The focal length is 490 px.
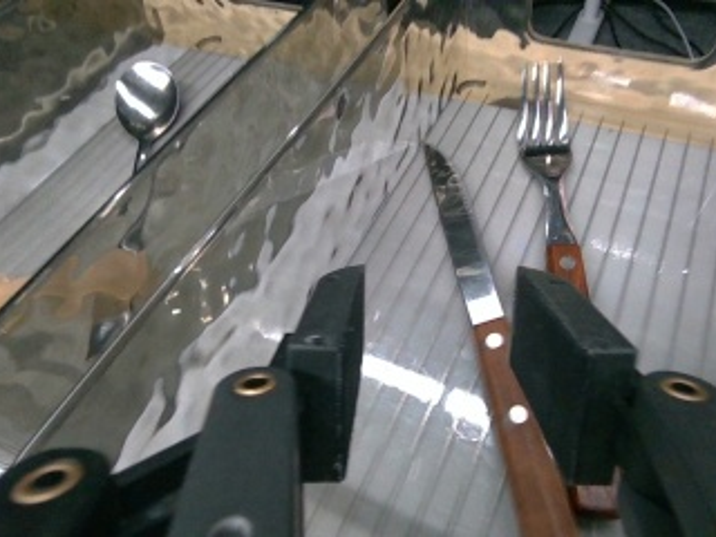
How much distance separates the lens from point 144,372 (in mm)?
127

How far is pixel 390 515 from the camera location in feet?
0.508

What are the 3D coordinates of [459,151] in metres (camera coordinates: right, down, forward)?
(0.052, -0.059, 0.242)

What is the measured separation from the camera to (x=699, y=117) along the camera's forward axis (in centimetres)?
21.7

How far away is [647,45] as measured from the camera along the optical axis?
0.695 ft

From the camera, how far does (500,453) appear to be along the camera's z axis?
0.526 feet

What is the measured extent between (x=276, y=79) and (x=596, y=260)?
0.149 metres

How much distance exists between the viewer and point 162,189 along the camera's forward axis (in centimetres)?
16.0

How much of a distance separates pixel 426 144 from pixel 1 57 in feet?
0.690

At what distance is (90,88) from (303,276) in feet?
0.653

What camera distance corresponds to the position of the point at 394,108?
0.679ft

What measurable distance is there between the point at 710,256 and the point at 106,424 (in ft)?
0.718

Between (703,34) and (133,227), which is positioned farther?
(703,34)

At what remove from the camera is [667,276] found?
18.6 cm

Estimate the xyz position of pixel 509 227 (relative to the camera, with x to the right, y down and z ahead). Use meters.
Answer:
(0.067, -0.018, 0.211)

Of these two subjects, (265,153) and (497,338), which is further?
(265,153)

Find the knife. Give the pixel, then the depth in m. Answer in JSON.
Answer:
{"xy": [484, 336], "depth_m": 0.178}

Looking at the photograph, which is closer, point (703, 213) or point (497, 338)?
point (497, 338)
